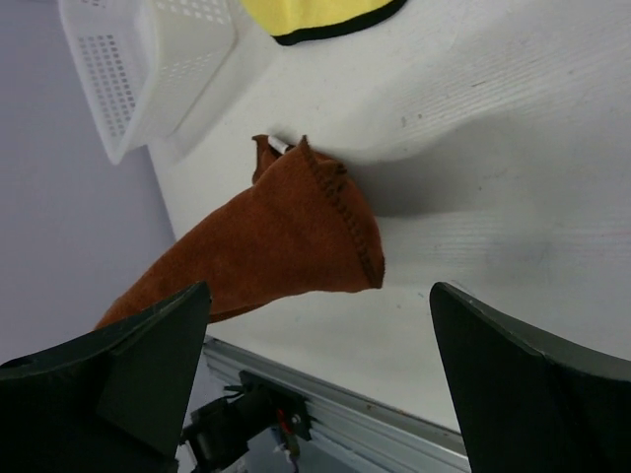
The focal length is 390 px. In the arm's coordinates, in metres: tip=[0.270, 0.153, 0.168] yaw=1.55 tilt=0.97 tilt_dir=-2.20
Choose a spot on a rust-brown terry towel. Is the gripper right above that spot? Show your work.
Rust-brown terry towel: pixel (299, 234)
Where the gripper would land: (515, 210)
Error right in the picture ≈ -0.041 m
Error up in the picture ≈ 0.006 m, after correcting for the viewing angle (in raw pixels, the point is below the landing spot)
Picture right, in the arm's axes = (cos(yaw), sin(yaw)) = (cos(1.55), sin(1.55)) = (0.021, 1.000)
Picture up, in the arm's axes = (-sin(yaw), cos(yaw)) = (-1.000, 0.021)
Move = error right * picture right + error up * picture up = -0.041 * (0.021, 1.000) + 0.006 * (-1.000, 0.021) = (-0.007, -0.041) m
Goal = tip + move = (0.270, 0.153) + (-0.007, -0.041) = (0.263, 0.112) m
Length of the move = sqrt((-0.007)^2 + (-0.041)^2) = 0.042 m
Lined up (within 0.02 m)? 0.042 >= 0.02, so no
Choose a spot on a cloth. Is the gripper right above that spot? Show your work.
Cloth: pixel (294, 22)
Where the gripper would land: (515, 210)
Error right in the picture ≈ -0.210 m
Error up in the picture ≈ 0.126 m
Picture right, in the arm's axes = (cos(yaw), sin(yaw)) = (cos(1.55), sin(1.55)) = (0.021, 1.000)
Picture up, in the arm's axes = (-sin(yaw), cos(yaw)) = (-1.000, 0.021)
Move = error right * picture right + error up * picture up = -0.210 * (0.021, 1.000) + 0.126 * (-1.000, 0.021) = (-0.130, -0.207) m
Goal = tip + move = (0.270, 0.153) + (-0.130, -0.207) = (0.140, -0.054) m
Length of the move = sqrt((-0.130)^2 + (-0.207)^2) = 0.244 m
Lined up (within 0.02 m)? 0.244 >= 0.02, so no
